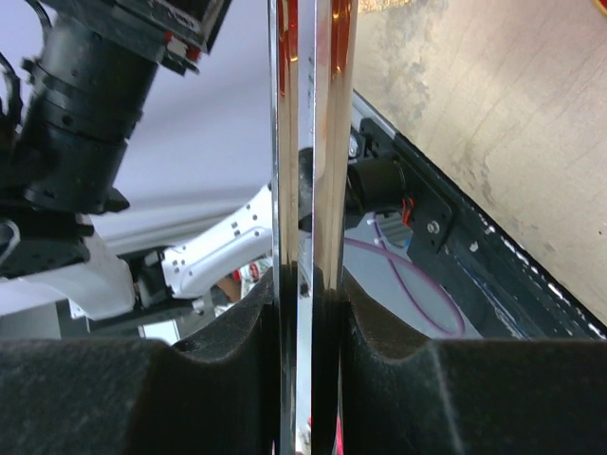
**distance camera the spot at pixel (72, 103)
Measure in cm.**
about 20.6 centimetres

**Which one is closer up, the spot at pixel (75, 100) or the spot at pixel (472, 87)?**
the spot at pixel (75, 100)

**Could you check if the spot at pixel (418, 79) is closer to the camera than 80 centimetres? (Y/N)**
Y

**So how far away from us is the spot at pixel (476, 113) in this picture, in cm?**
about 32.5 centimetres

**Depth of the spot at pixel (575, 215) from the viewer, in cm?**
about 26.2 centimetres

